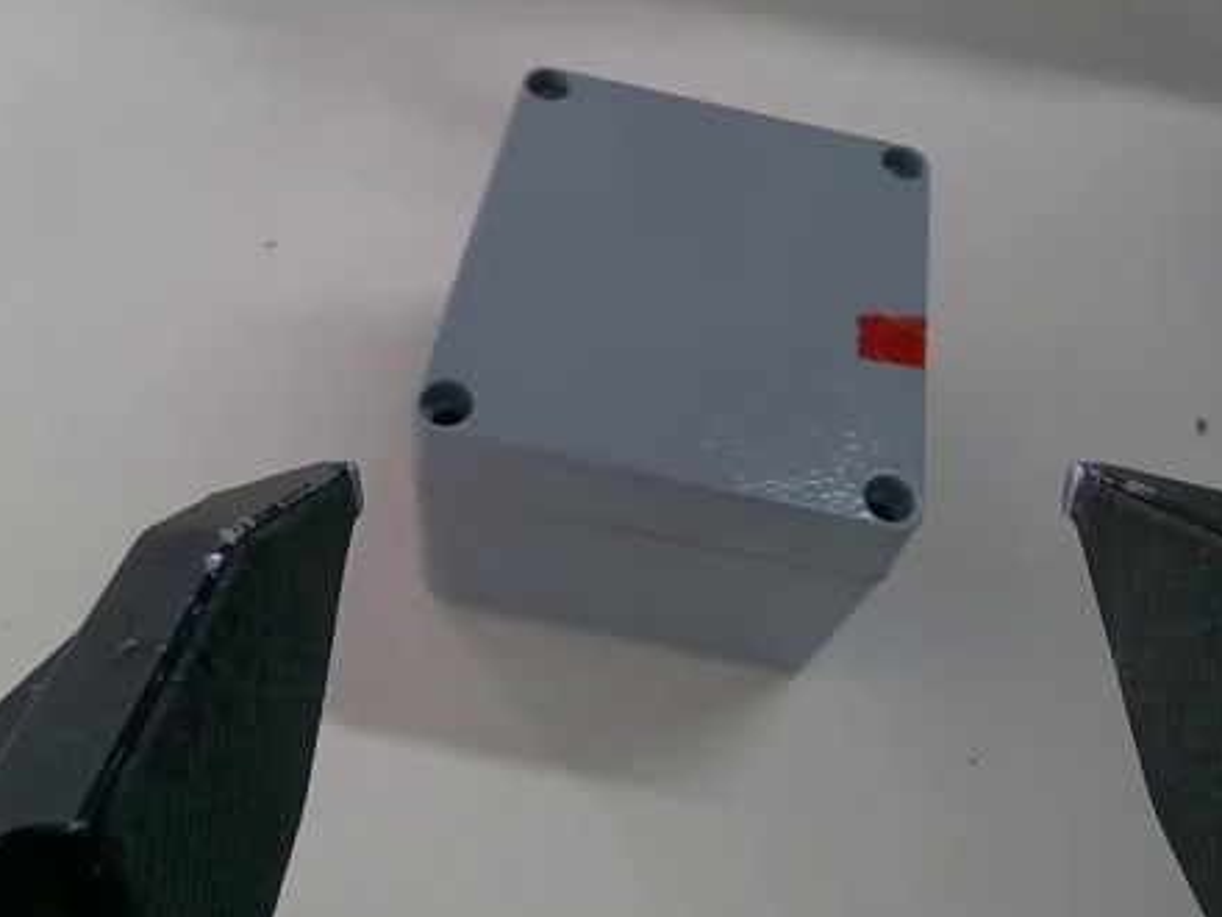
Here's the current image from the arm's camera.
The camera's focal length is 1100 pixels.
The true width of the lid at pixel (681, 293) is 7.0 cm.
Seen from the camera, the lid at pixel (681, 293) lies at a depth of 16.4 cm.
